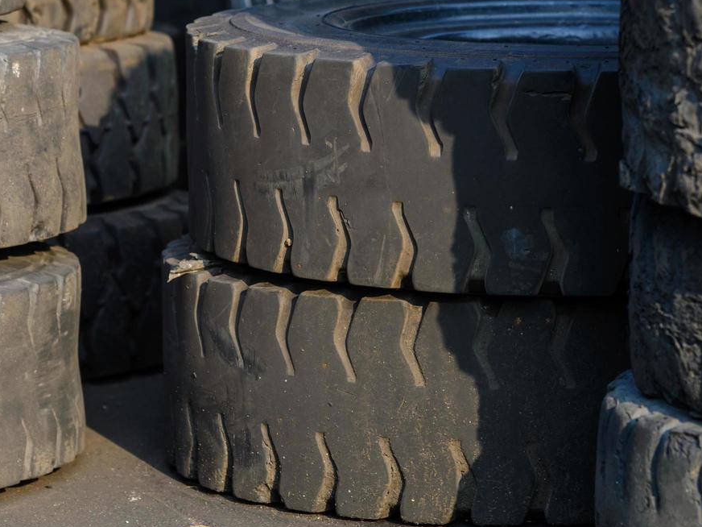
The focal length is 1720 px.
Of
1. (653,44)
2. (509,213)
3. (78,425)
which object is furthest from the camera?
(78,425)

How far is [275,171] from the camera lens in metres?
3.07

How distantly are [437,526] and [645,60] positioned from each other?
3.29ft

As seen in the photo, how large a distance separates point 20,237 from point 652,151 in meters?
1.33

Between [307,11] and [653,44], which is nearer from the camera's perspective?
[653,44]

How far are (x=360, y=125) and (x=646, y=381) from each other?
0.68 metres

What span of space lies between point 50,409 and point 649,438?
131 cm

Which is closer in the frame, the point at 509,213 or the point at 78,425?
the point at 509,213

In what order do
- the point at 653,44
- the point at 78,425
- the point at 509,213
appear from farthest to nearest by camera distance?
1. the point at 78,425
2. the point at 509,213
3. the point at 653,44

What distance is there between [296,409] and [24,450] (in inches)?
22.5

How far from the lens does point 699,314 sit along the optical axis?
2493 mm

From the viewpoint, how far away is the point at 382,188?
117 inches

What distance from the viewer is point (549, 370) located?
3.01 meters

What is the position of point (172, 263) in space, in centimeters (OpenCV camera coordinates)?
(-34, 0, 332)

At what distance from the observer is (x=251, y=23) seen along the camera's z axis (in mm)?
3388

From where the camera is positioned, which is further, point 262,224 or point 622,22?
point 262,224

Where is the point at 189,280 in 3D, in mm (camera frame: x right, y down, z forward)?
(-307, 33, 3268)

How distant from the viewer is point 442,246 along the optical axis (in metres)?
2.95

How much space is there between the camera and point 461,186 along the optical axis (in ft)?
9.65

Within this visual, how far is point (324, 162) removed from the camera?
301 cm

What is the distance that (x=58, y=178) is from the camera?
3352 millimetres

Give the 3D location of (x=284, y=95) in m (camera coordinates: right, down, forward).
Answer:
(-0.12, -0.30, 3.03)

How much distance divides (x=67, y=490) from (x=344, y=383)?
26.0 inches
